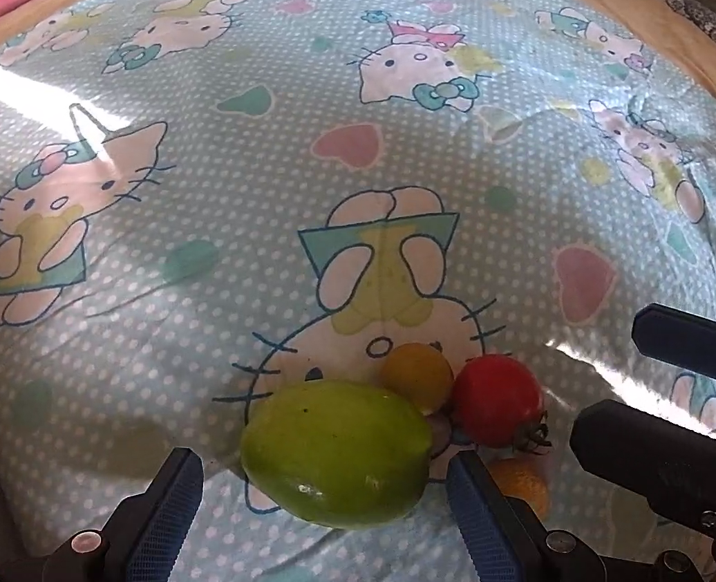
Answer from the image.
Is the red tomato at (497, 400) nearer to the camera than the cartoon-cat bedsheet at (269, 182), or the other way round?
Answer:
red tomato
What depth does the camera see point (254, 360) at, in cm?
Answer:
13.5
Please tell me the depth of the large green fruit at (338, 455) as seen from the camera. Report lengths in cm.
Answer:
9.8
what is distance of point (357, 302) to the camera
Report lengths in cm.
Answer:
15.0
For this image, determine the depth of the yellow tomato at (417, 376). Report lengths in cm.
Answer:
12.8
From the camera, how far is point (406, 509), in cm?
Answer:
10.5
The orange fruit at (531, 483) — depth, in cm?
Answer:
10.9
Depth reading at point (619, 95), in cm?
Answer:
26.3
